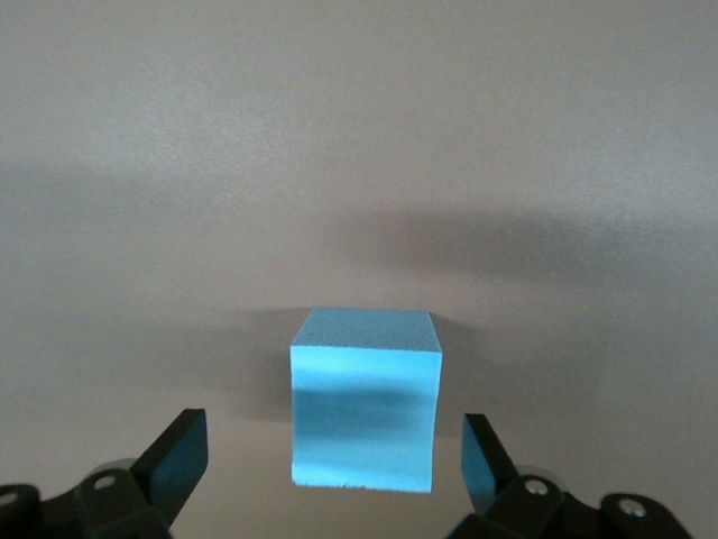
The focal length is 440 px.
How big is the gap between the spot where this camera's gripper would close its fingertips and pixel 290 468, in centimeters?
9.6

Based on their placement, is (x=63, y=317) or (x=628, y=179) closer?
(x=628, y=179)

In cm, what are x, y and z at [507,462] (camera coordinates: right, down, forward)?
(4.0, 5.2, 11.9)

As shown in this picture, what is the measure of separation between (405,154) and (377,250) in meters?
0.049

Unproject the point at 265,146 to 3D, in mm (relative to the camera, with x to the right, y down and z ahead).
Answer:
(-47, -62, 212)

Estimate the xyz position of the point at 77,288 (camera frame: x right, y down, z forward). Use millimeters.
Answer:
(-150, 7, 227)

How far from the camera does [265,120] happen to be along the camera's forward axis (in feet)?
0.687

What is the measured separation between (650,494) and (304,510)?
19.3 centimetres

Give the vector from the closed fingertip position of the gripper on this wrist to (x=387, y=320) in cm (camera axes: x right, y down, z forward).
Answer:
(2.2, -4.0, 4.1)

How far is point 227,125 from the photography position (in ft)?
0.691

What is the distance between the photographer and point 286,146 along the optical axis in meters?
0.211

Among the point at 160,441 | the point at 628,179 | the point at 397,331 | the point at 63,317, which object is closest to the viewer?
the point at 160,441

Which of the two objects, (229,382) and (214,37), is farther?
(229,382)

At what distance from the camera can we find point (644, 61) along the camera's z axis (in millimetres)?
200

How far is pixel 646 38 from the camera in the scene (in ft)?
0.650

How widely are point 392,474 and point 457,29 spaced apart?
0.198 m

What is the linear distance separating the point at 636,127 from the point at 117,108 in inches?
9.87

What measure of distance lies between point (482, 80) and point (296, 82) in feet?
0.289

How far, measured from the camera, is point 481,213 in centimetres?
21.5

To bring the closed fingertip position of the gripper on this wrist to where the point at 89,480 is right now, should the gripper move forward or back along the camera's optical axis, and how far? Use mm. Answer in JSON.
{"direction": "back", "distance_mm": 60}

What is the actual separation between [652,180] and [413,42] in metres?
0.133

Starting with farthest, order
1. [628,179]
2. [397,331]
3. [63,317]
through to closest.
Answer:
[63,317] → [628,179] → [397,331]

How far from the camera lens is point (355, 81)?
205 millimetres

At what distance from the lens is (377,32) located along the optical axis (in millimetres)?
201

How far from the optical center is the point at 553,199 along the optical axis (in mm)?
212

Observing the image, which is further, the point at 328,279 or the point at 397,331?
the point at 328,279

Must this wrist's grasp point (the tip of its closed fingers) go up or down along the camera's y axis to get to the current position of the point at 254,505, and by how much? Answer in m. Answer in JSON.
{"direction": "down", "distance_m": 0.070}
